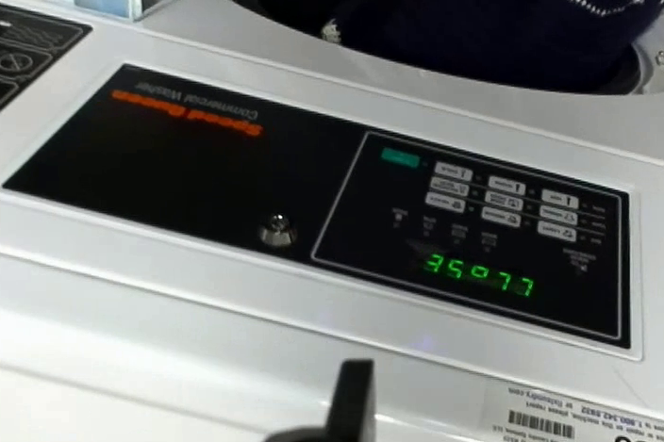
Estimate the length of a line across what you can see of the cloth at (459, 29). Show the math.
Real size: about 38.4 cm
Opposite edges: (323, 29), (646, 29)
Size in pixels = 646 - 323 = 323 px
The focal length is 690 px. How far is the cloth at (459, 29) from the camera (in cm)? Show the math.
Distance = focal length * real size / size in pixels = 690 * 38.4 / 323 = 82.0 cm
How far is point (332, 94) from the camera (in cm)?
47.2
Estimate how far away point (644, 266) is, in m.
0.408
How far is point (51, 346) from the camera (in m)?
0.319
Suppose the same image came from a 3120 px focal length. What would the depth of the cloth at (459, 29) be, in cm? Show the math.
Distance = focal length * real size / size in pixels = 3120 * 38.4 / 323 = 370.9 cm
